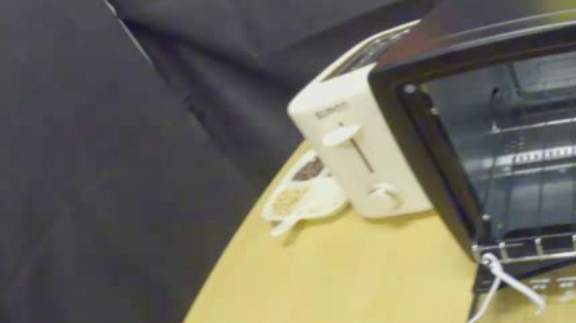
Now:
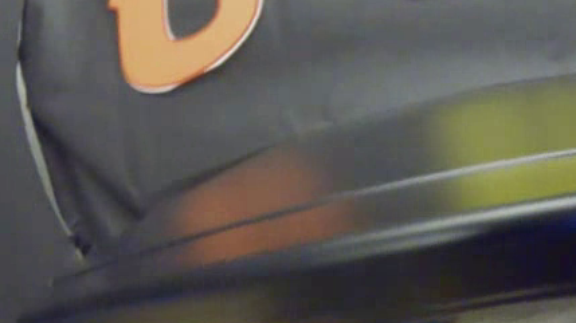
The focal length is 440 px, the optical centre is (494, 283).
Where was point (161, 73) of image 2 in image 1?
out of view
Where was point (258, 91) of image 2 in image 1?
out of view
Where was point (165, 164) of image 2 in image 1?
[284, 31]
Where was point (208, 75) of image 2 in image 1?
out of view
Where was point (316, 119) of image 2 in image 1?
out of view
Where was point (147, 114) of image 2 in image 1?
out of view
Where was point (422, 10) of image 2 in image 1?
out of view
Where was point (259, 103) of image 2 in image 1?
out of view
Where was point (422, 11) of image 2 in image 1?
out of view
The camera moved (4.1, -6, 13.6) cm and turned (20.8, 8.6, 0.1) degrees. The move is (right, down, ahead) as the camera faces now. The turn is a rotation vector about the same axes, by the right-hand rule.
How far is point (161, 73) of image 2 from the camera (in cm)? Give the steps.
Match in image 1: out of view, so can't triangulate
Depth ≈ 41.1 cm
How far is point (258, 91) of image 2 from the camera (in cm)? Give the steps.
Match in image 1: out of view, so can't triangulate
Depth ≈ 43.7 cm
